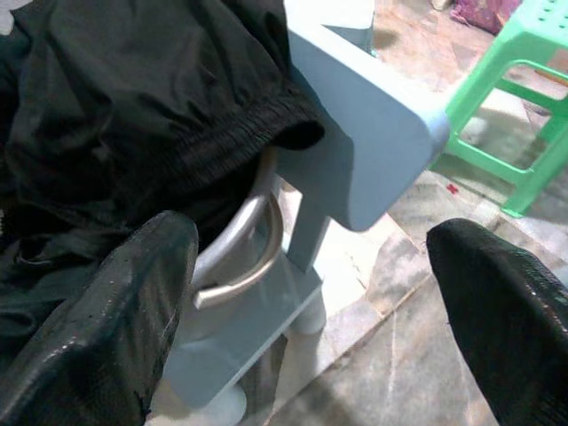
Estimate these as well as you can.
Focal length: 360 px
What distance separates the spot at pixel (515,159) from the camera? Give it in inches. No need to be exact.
41in

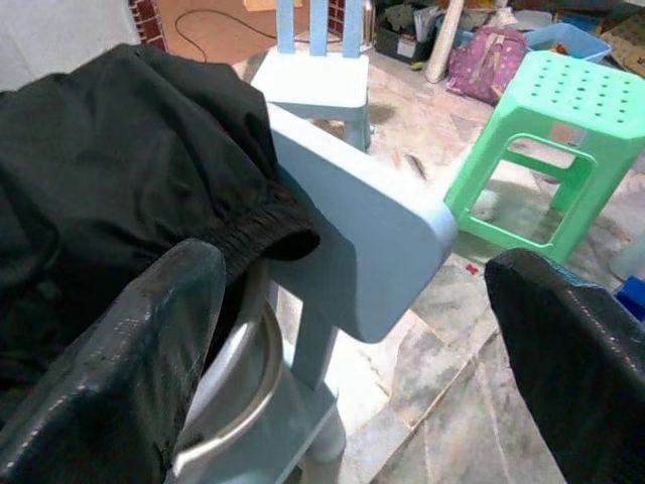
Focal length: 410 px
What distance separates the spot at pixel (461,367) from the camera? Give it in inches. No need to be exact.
34in

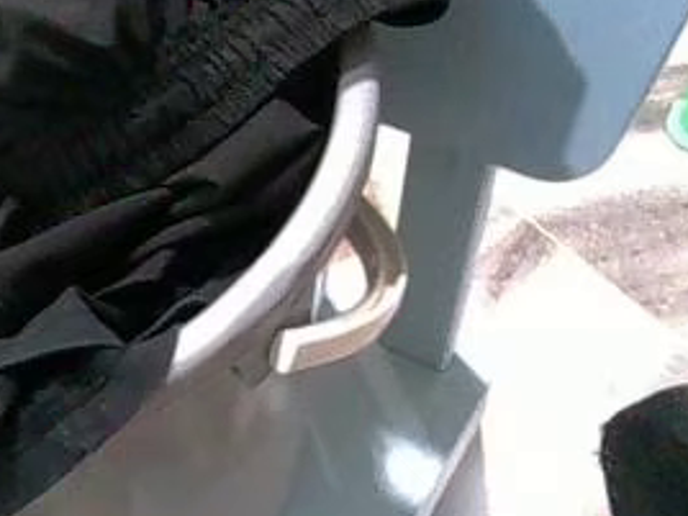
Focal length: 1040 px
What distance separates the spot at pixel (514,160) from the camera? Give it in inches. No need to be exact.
20in

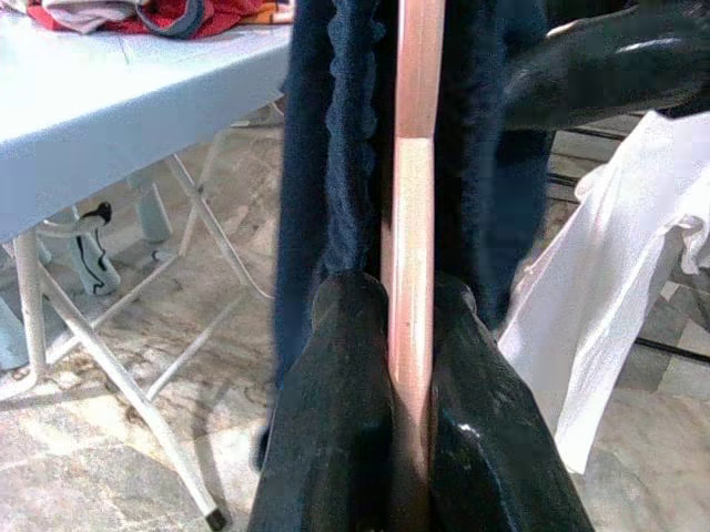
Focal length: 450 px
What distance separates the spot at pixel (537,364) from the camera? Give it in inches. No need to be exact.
22in

